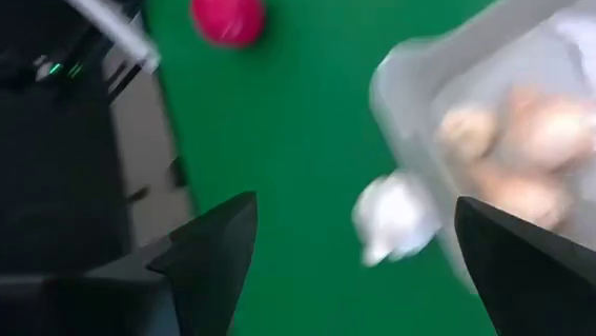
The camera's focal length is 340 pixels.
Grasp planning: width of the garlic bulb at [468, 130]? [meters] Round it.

In reality, the garlic bulb at [468, 130] is 0.03 meters wide.

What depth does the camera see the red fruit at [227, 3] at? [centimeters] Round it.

The range from the camera to the red fruit at [227, 3] is 30 centimeters.

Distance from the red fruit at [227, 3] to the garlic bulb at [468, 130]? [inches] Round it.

The distance of the garlic bulb at [468, 130] from the red fruit at [227, 3] is about 9 inches.

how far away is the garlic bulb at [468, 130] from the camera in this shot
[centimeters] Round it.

The distance between the lens and the garlic bulb at [468, 130] is 21 centimeters.

